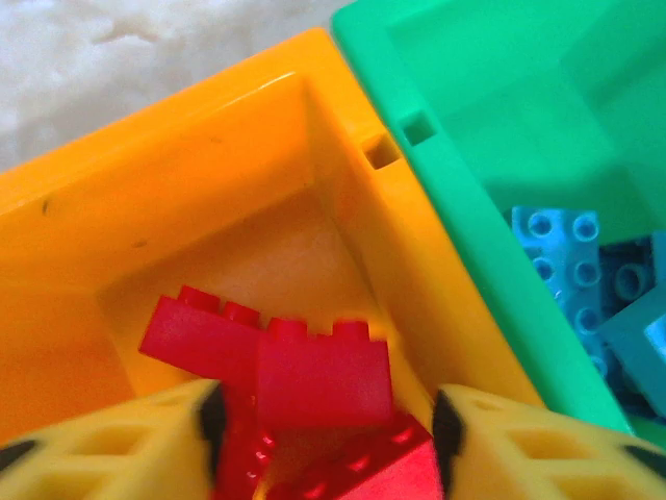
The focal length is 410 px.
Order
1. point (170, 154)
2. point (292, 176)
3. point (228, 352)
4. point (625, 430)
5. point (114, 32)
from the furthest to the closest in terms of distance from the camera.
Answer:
point (114, 32)
point (292, 176)
point (228, 352)
point (170, 154)
point (625, 430)

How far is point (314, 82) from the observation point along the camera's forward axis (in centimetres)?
9.6

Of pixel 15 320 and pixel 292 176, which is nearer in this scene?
pixel 15 320

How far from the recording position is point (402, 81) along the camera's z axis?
0.304 ft

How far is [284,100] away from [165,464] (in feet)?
0.277

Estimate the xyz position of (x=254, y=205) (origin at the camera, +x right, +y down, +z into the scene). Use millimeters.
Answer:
(-28, -18, 158)

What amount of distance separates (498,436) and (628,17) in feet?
0.542

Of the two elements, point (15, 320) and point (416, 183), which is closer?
point (416, 183)

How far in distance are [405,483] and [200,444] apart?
74 mm

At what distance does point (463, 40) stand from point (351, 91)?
0.191 feet

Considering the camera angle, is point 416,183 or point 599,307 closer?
point 416,183

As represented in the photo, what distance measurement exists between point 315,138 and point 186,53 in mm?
101

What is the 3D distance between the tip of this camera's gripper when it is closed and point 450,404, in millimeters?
27

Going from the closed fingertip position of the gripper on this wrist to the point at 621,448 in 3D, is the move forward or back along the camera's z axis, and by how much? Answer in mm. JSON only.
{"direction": "back", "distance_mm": 31}

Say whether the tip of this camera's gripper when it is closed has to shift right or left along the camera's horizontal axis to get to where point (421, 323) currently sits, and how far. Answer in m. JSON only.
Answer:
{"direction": "right", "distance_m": 0.025}

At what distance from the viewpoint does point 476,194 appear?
0.290ft

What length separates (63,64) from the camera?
0.177 metres

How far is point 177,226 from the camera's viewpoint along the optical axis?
142 millimetres

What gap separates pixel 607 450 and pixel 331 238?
0.116 meters

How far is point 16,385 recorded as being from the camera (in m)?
0.103

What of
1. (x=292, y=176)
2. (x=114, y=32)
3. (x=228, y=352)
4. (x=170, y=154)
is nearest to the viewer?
(x=170, y=154)

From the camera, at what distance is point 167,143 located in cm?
9.9

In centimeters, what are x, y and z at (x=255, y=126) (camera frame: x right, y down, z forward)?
(-1.9, -3.4, 10.9)

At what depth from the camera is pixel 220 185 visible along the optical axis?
0.424ft

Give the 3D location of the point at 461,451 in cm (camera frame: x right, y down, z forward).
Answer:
(2.6, 3.7, 7.7)

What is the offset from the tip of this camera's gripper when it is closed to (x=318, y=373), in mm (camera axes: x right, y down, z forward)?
(-3, -3, 13)

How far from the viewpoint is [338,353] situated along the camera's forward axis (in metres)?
0.107
